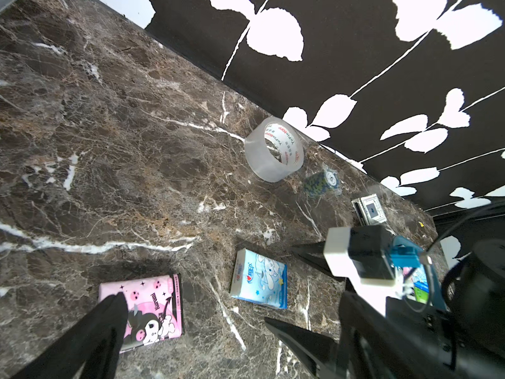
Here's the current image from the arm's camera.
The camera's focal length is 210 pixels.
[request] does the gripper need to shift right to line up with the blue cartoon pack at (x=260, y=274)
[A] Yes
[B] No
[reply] [A] Yes
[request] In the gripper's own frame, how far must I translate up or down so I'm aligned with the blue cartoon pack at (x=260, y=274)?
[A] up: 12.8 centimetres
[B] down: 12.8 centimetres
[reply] [B] down: 12.8 centimetres
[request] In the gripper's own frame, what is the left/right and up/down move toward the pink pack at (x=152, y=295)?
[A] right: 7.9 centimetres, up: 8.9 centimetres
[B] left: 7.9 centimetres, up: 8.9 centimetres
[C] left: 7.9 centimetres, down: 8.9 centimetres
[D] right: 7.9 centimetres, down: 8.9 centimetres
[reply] [C] left: 7.9 centimetres, down: 8.9 centimetres
